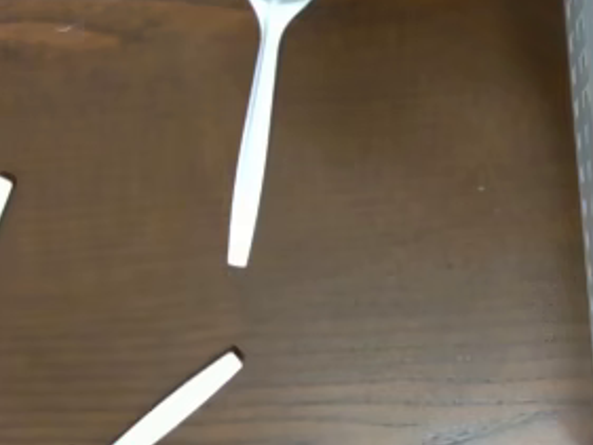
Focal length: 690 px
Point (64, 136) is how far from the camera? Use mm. 325
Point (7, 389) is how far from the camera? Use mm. 326
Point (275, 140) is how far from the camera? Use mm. 306
